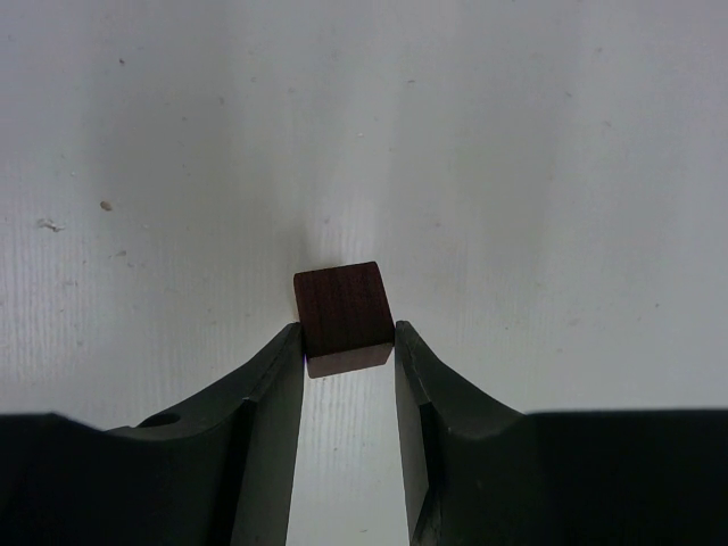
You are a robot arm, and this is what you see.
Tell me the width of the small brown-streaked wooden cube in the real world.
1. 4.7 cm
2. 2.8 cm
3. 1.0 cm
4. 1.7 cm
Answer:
2
